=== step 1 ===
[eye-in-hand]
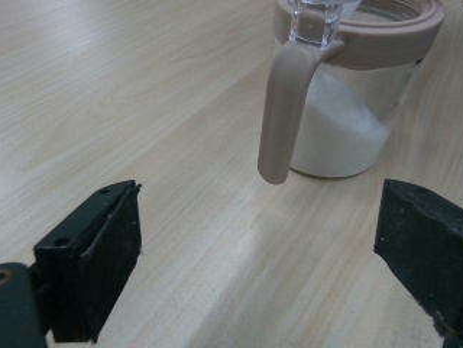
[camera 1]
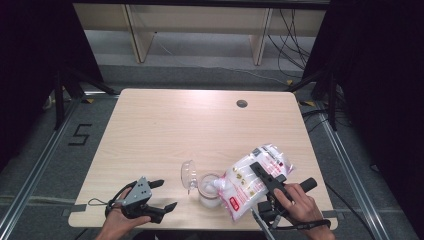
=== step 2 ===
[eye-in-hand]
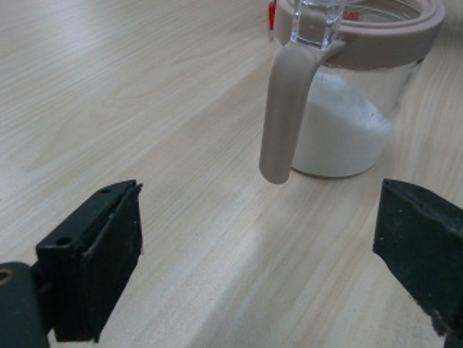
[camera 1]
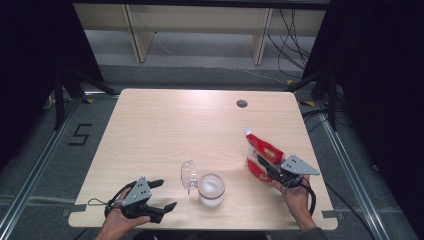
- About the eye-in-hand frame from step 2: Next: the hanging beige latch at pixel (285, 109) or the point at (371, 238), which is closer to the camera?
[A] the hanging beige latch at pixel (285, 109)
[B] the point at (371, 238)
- A
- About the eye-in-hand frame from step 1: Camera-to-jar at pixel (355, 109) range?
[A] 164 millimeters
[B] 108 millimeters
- A
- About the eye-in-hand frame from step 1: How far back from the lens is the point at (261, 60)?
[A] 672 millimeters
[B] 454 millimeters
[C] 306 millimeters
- C
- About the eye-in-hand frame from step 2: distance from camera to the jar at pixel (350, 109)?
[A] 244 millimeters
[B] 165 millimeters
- B
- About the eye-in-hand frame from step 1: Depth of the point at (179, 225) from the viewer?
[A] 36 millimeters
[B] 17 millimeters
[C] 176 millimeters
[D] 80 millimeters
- C
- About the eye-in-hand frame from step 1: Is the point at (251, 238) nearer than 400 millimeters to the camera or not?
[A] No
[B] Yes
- B
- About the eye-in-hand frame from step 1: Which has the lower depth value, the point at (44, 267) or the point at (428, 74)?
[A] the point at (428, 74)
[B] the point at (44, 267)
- B
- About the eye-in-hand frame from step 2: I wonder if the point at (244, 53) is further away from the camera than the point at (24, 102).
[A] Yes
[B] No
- A
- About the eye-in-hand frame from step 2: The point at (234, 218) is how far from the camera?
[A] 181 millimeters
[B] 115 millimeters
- A
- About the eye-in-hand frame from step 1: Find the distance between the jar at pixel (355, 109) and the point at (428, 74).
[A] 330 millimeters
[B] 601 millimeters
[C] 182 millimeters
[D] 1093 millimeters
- C
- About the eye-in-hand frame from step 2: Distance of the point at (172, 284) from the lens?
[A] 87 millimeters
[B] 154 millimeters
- B
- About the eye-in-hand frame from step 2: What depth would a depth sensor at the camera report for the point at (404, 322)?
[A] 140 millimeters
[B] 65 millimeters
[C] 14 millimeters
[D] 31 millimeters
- A
